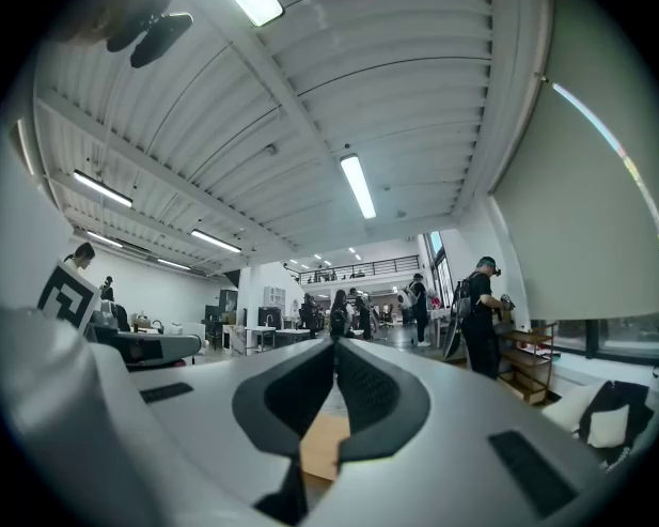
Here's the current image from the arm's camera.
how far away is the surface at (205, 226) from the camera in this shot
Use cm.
289.0

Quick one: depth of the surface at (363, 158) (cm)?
171.5

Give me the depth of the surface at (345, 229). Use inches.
133.0

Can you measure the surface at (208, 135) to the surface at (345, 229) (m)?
2.787

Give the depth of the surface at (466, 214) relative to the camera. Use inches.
88.7

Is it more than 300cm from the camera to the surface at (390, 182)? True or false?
false

